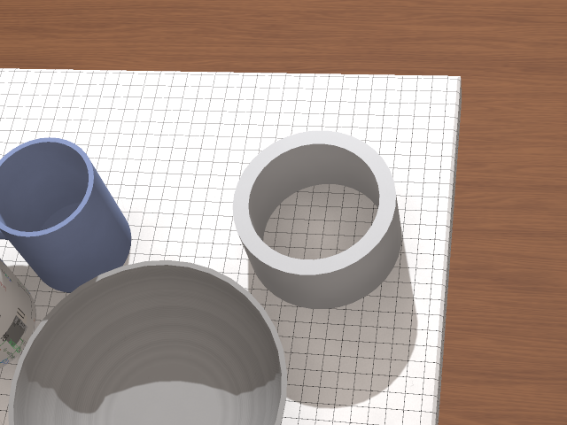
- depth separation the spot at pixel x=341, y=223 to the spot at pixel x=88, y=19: 124.6 cm
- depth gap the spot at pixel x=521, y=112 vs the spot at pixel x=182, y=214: 99.5 cm
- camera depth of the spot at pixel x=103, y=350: 65.8 cm
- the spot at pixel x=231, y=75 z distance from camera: 75.3 cm
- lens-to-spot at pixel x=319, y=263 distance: 62.2 cm
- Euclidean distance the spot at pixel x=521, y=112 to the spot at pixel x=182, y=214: 109.4 cm
